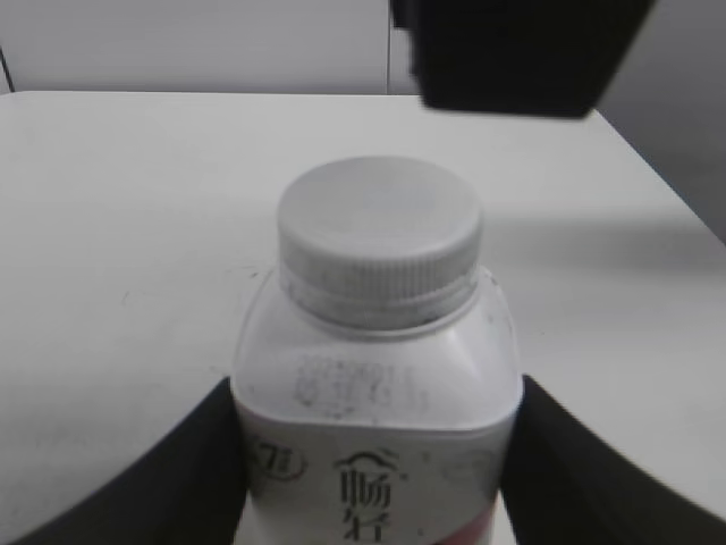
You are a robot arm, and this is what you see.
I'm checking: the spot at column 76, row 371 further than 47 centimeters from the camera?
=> No
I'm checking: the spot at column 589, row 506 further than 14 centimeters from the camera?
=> No
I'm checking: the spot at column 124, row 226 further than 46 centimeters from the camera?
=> No
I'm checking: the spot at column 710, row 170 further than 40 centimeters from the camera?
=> Yes
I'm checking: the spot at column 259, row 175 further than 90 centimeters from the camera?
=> No
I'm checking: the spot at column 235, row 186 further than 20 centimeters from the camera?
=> Yes
